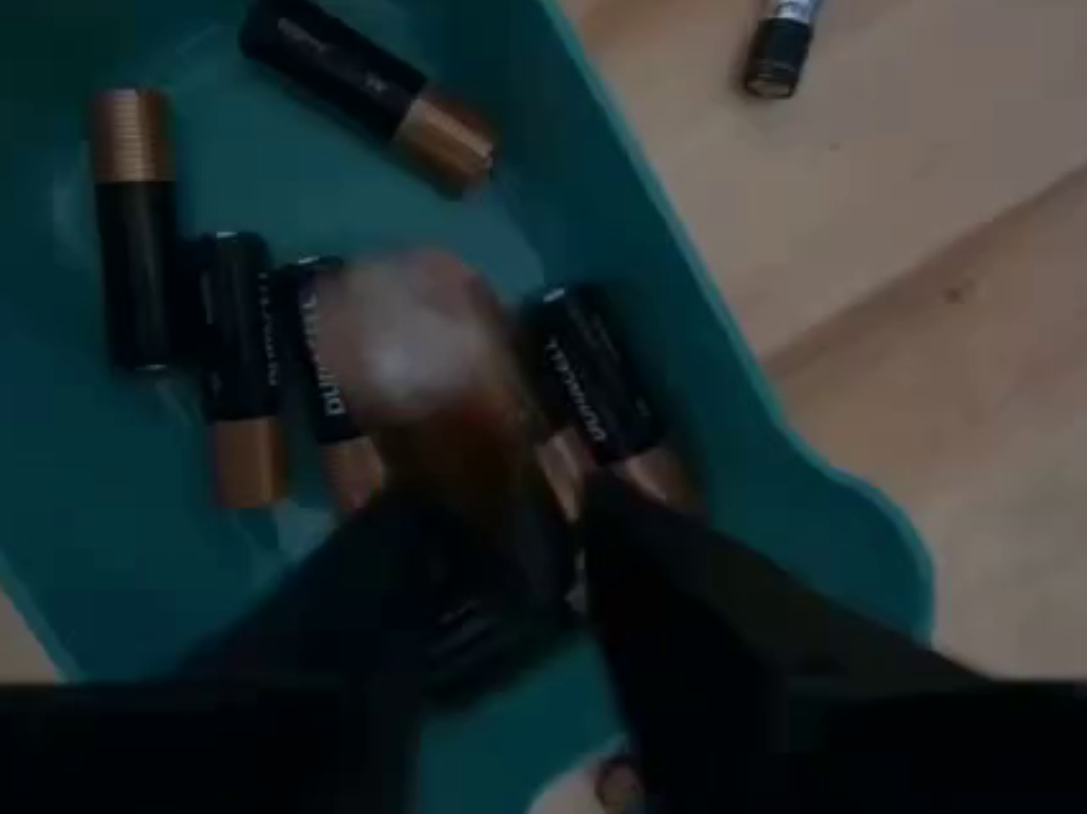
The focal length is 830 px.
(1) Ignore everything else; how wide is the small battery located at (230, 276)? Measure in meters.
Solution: 0.015 m
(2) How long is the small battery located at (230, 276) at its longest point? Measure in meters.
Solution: 0.049 m
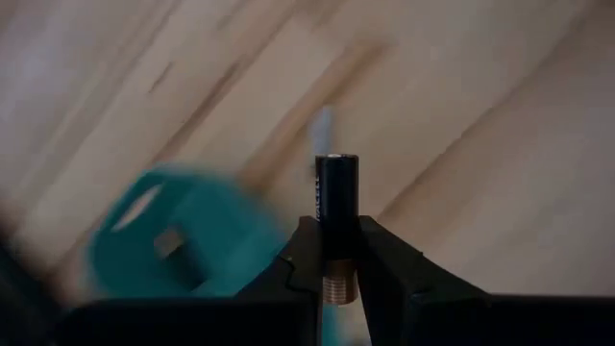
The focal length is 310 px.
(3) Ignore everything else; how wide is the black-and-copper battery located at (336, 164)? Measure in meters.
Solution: 0.011 m
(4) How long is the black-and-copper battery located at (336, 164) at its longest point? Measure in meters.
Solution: 0.047 m
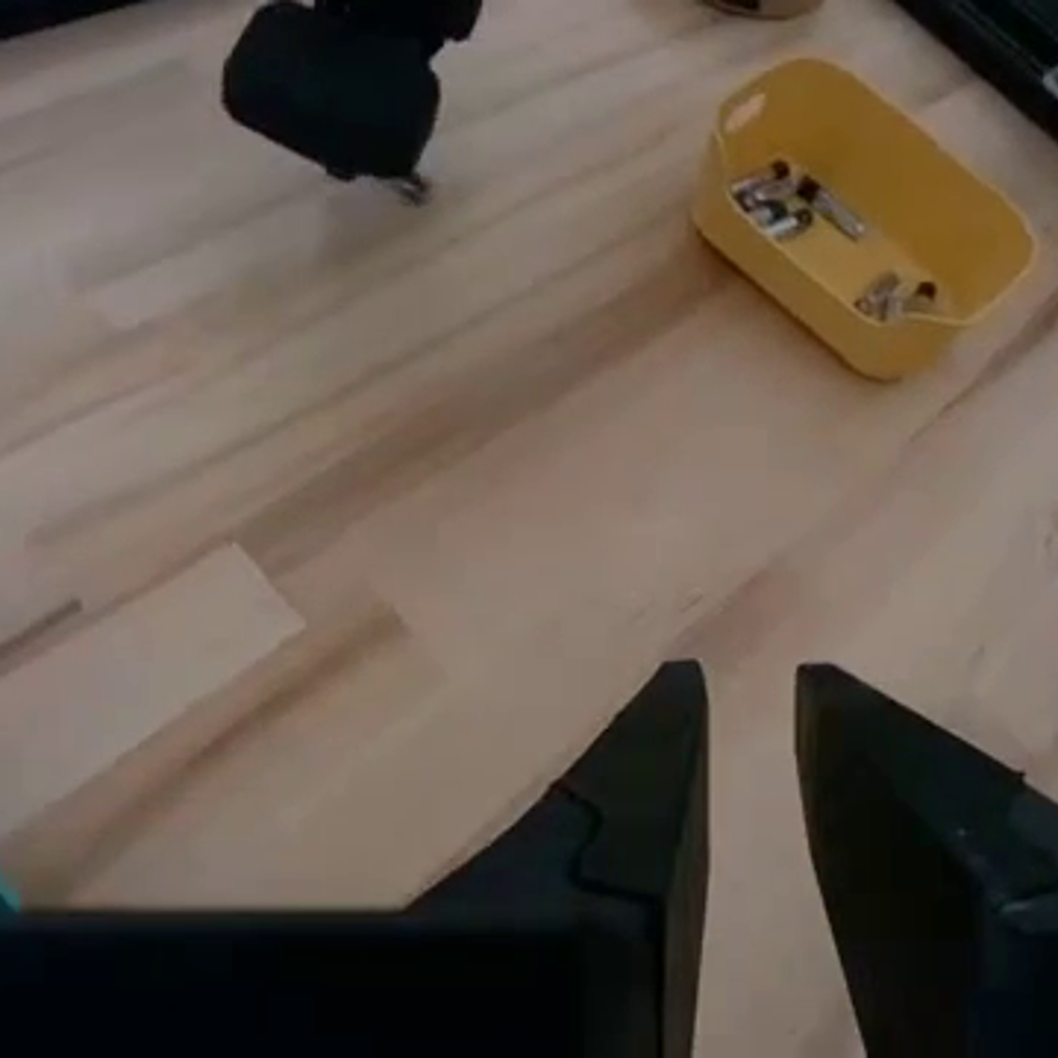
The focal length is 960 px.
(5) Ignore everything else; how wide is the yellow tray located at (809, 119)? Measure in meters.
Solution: 0.163 m
